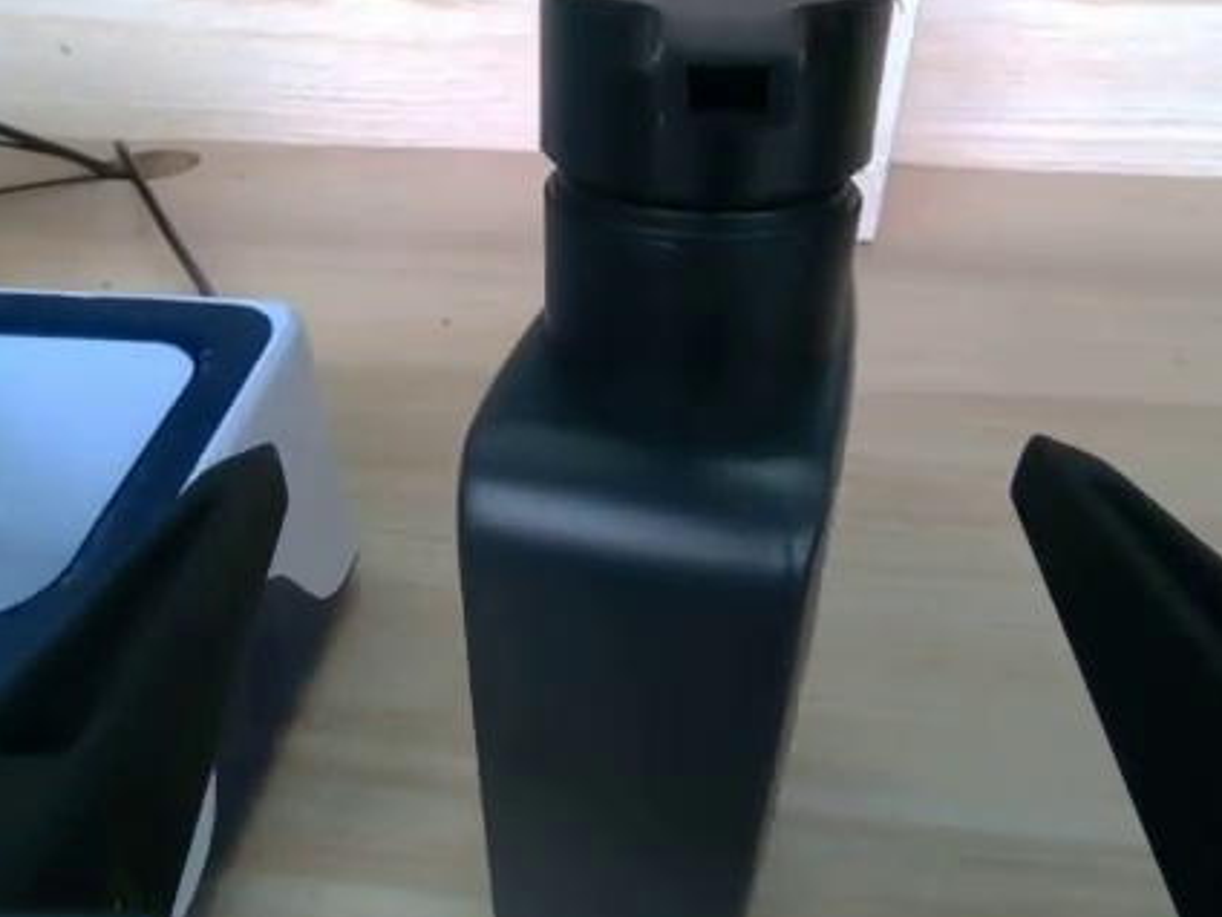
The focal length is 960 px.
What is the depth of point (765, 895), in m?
0.167
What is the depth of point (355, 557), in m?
0.226
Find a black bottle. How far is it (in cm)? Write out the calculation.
Position in the image: (664, 540)
Edge pixels: (463, 458), (835, 503)
Size in the image = sqrt((835 - 463)**2 + (503 - 458)**2) = 375 px
Physical size ~ 3.6 cm
Distance from the camera = focal length * physical size / size in the image = 960 * 3.6 / 375 = 9.2 cm
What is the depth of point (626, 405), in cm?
9.4
